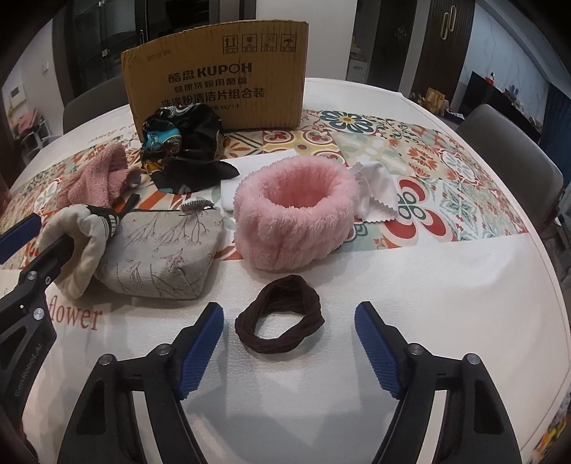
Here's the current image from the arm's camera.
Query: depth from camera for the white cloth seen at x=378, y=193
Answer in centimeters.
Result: approx. 17.4 centimetres
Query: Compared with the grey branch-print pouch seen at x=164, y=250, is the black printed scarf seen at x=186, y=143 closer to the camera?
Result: no
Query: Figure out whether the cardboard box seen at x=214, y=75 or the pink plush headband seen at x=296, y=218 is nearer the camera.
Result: the pink plush headband
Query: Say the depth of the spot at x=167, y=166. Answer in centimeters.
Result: approx. 17.9 centimetres
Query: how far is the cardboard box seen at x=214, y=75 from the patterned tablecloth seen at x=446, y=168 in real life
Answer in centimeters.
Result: approx. 34.3 centimetres
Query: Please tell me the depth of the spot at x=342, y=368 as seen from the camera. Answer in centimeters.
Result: approx. 11.3 centimetres
